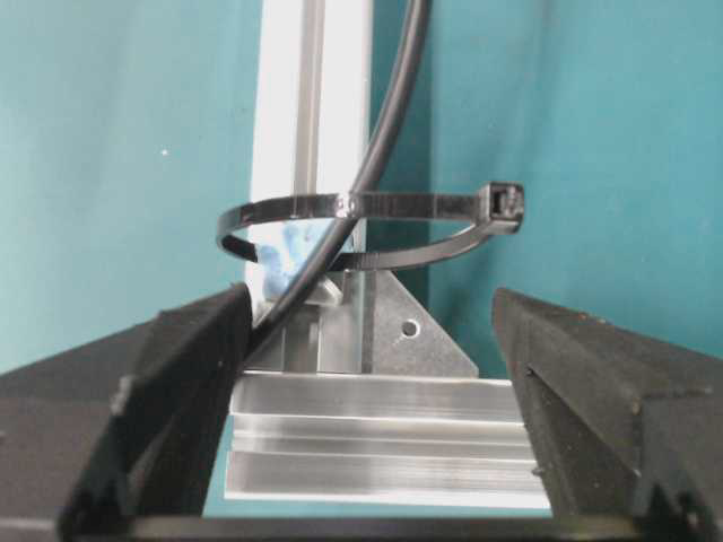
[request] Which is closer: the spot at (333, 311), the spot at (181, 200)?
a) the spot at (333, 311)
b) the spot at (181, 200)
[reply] a
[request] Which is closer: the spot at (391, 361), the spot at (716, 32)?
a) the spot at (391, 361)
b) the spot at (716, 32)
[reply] a
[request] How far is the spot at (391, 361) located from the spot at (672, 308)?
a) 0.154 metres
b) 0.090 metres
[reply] b
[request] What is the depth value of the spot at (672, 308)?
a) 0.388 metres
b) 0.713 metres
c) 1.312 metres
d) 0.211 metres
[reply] d
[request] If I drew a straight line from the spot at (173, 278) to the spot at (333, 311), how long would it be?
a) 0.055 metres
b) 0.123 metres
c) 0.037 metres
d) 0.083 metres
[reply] a
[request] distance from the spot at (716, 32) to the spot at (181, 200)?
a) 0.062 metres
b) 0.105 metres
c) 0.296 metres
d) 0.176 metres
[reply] d
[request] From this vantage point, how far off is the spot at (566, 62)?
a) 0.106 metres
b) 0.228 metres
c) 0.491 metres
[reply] b
